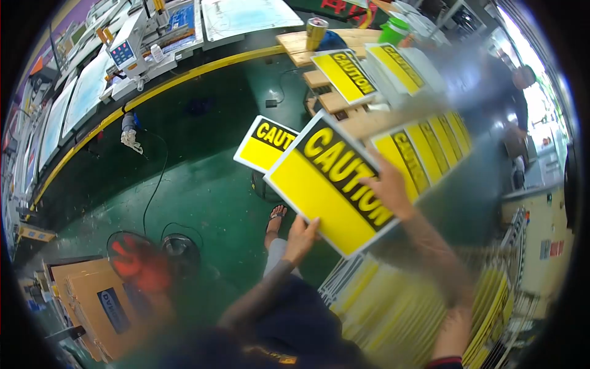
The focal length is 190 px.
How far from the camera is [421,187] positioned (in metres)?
0.755

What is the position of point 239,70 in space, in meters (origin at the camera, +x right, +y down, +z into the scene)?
(-0.505, -1.179, 1.612)

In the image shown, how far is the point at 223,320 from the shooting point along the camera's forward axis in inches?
13.28

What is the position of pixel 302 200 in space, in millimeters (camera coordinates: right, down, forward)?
(36, 38, 521)

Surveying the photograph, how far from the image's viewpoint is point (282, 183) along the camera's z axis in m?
0.531

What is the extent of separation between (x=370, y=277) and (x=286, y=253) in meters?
0.696

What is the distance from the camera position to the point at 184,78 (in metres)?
0.810

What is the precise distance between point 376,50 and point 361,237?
0.924m

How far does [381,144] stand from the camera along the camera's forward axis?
2.448 ft

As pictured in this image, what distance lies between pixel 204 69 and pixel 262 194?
3.267 feet

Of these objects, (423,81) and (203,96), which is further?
(203,96)

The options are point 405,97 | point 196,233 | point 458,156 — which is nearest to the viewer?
point 405,97

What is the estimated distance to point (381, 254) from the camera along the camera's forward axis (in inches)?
37.10

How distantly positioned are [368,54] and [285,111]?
3.208 ft

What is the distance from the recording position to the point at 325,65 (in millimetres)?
825

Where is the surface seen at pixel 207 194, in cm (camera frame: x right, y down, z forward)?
(-67.6, 7.0, 145.9)

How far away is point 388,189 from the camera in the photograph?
0.369 metres

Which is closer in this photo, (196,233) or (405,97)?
(405,97)

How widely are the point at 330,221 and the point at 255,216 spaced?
105.5cm

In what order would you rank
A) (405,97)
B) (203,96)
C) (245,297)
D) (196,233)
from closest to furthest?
(245,297)
(405,97)
(196,233)
(203,96)

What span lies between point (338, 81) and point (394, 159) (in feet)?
1.534

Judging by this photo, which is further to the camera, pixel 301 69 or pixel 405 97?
pixel 301 69

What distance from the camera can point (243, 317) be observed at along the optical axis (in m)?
0.339
